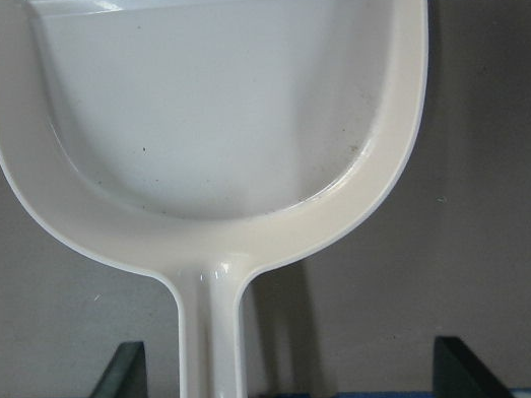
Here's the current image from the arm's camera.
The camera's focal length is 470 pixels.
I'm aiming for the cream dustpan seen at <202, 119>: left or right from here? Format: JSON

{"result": "left"}

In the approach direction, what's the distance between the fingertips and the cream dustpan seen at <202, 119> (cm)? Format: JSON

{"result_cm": 12.0}

